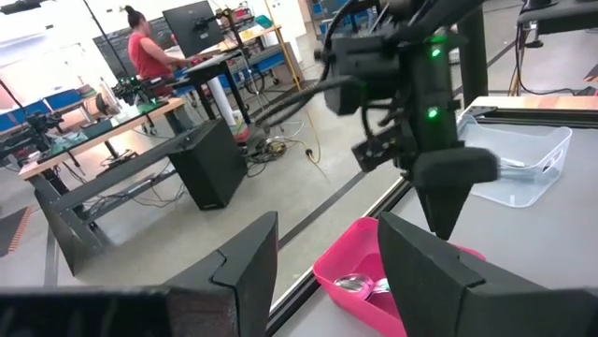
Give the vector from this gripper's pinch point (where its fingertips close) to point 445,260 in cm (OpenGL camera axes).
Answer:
(2.3, -0.2, 4.0)

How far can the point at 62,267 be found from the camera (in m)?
2.602

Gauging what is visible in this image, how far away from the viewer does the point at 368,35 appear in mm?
296

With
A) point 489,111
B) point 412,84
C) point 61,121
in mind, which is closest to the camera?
point 412,84

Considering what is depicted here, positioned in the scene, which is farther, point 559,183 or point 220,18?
point 220,18

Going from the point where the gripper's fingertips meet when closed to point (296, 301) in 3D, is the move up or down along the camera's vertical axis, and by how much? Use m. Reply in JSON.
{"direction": "down", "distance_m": 0.173}

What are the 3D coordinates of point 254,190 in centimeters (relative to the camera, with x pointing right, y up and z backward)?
(-41.8, -17.0, -269.0)

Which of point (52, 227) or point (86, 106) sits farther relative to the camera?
point (86, 106)

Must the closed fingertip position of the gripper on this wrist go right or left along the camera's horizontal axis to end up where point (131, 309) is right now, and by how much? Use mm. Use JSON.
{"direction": "left", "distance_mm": 30}

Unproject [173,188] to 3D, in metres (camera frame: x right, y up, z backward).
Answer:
(-1.333, -0.180, -3.131)

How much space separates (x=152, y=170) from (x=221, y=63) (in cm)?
138.4

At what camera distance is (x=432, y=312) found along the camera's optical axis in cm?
7.1

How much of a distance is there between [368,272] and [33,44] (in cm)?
459.7

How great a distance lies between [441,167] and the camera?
246 mm

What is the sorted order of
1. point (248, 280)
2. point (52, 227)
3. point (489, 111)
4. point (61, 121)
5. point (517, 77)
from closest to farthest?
point (248, 280) → point (489, 111) → point (517, 77) → point (52, 227) → point (61, 121)

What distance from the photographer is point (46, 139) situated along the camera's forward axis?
2.486 m

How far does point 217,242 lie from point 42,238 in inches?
94.26

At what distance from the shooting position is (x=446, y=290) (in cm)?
6.5

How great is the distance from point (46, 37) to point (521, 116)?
463.9 centimetres

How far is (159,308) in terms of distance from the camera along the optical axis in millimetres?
35

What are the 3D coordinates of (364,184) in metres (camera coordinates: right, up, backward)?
(0.469, -0.101, -2.249)

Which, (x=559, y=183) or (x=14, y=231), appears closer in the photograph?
(x=559, y=183)

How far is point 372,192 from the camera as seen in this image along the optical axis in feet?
7.032

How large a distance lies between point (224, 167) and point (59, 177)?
1.543 m

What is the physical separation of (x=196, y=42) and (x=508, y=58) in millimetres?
3265

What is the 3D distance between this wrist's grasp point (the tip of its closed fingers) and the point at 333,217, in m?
1.974

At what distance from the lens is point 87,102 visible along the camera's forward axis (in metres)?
3.268
